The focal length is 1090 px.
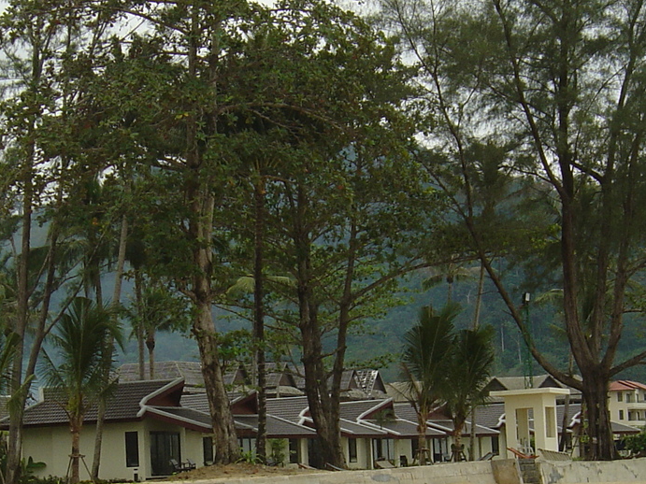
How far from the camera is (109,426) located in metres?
31.7

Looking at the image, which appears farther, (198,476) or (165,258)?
(165,258)

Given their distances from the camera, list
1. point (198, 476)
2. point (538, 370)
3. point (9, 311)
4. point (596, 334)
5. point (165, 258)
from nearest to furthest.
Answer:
point (198, 476) < point (165, 258) < point (596, 334) < point (9, 311) < point (538, 370)

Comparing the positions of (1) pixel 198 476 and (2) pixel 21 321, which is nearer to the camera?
(1) pixel 198 476

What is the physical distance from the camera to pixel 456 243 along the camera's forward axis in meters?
27.2

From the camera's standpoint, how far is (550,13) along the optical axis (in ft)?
88.8

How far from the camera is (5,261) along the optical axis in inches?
1569

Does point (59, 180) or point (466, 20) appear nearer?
point (59, 180)

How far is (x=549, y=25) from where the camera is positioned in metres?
27.2

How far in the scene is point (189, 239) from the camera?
2028 cm

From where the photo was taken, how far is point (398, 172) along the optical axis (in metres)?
22.1

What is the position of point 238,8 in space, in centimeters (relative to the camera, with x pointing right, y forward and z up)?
(-148, 1942, 400)

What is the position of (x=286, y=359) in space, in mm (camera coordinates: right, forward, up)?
(-1268, 37521, -4055)

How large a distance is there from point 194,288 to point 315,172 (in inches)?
122

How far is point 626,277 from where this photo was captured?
28135mm

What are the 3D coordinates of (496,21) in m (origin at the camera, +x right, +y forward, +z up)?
(4.12, 27.15, 5.22)

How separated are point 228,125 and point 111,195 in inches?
131

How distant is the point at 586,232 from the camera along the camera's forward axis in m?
29.0

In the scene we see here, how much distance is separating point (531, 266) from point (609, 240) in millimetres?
5212

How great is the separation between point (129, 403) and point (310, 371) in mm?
8672

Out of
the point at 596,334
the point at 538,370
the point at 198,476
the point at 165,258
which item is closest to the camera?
the point at 198,476

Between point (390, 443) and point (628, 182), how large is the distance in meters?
26.8

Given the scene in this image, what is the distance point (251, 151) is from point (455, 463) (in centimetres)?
713
